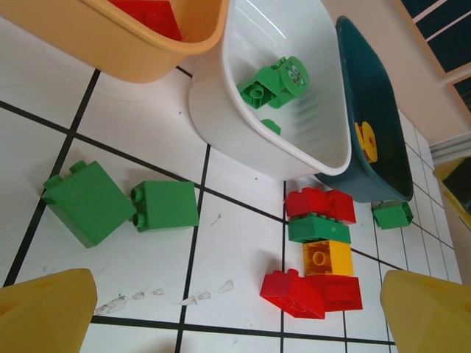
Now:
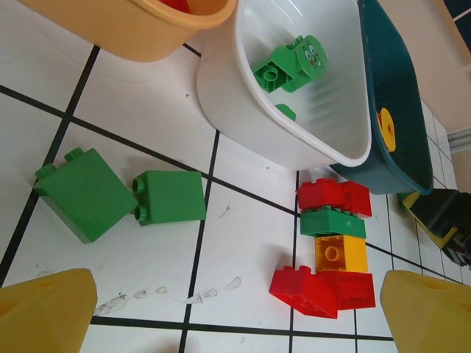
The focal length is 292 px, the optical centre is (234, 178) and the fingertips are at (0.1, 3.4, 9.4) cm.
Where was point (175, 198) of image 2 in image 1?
[170, 206]
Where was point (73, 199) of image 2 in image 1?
[77, 206]
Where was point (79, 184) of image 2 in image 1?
[83, 193]
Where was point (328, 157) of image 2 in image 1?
[311, 166]
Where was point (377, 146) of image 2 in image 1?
[356, 156]
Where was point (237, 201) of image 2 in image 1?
[228, 210]
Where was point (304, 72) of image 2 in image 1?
[287, 90]
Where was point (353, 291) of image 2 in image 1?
[340, 294]
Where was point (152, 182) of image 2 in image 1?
[149, 191]
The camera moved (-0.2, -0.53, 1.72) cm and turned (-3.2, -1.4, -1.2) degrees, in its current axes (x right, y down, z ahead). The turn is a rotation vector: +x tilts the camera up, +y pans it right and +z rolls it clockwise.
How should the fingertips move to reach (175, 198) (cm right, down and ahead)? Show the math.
In image 1: (170, 206)
Lens distortion: small
Without the rotation = (170, 206) rotated by (3.2, 1.4, 1.2) degrees = (177, 188)
Parallax in y = 188 - 198 = -10 px
Pixels from centre = 188 - 178 = 10 px
Depth = (focal length · move down - pixels from centre · move ahead) / parallax = (292 · (-0.53) - 10 · 1.72) / (-10) = (-154.76 - 17.2) / (-10) = -171.96 / (-10) = 17.2 cm
Right of the camera = (x - centre x) · depth / focal length = (175 - 234) · 17.2 / 292 = -3.5 cm
Down from the camera = (y - centre y) · depth / focal length = (198 - 178) · 17.2 / 292 = 1.2 cm
From the fingertips = (right, down, depth) - fingertips = (-3.5, 1.2, 17.2) - (0.1, 3.4, 9.4) = (-3.6, -2.2, 7.8) cm
Between the fingers? no
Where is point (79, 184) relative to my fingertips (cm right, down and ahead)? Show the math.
In image 1: (83, 193)
Lens distortion: small
Without the rotation = (83, 193) rotated by (3.2, 1.4, 1.2) degrees = (92, 174)
Parallax in x = 92 - 79 = 13 px
Pixels from centre = 92 - 234 = -142 px
Depth = (focal length · move right - pixels from centre · move ahead) / parallax = (292 · (-0.2) - (-142) · 1.72) / 13 = (-58.4 - (-244.24)) / 13 = 185.84 / 13 = 14.3 cm
Right of the camera = (x - centre x) · depth / focal length = (79 - 234) · 14.3 / 292 = -7.6 cm
Down from the camera = (y - centre y) · depth / focal length = (184 - 178) · 14.3 / 292 = 0.3 cm
From the fingertips = (right, down, depth) - fingertips = (-7.6, 0.3, 14.3) - (0.1, 3.4, 9.4) = (-7.7, -3.1, 4.9) cm
Between the fingers? no
